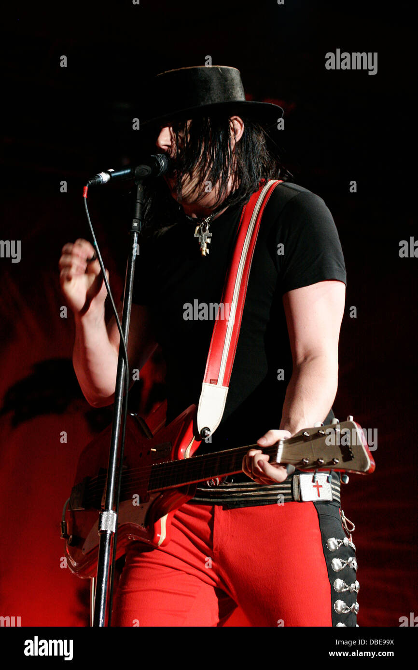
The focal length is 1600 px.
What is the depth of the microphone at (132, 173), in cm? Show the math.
Edges: (86, 185), (168, 162)
Physical size across the view ≈ 19.2 cm
Apparent size = √((168 - 86)² + (185 - 162)²) = 85 px
Distance from the camera = focal length × physical size / apparent size = 1600 × 19.2 / 85 = 361.4 cm
